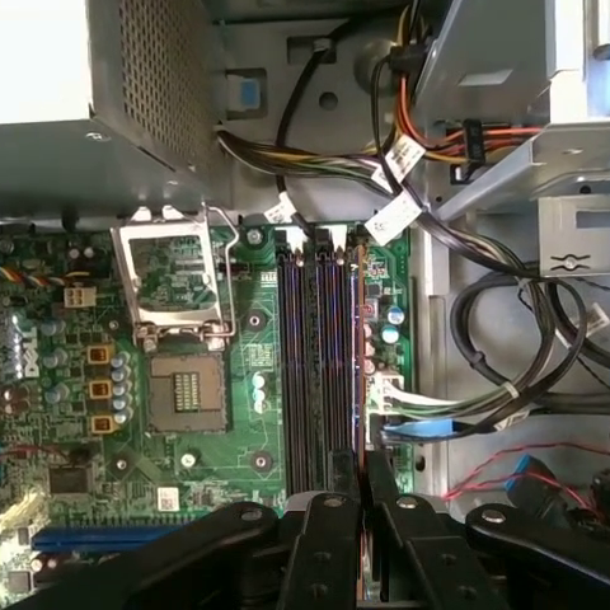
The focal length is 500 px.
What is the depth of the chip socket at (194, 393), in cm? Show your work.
Actual size ≈ 4.0 cm
Edge pixels: (150, 393), (225, 393)
Apparent size = 225 - 150 = 75 px
Depth = focal length · actual size / apparent size = 500 · 4.0 / 75 = 26.7 cm
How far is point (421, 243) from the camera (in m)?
0.266
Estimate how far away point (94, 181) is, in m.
0.184
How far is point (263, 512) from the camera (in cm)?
10.7
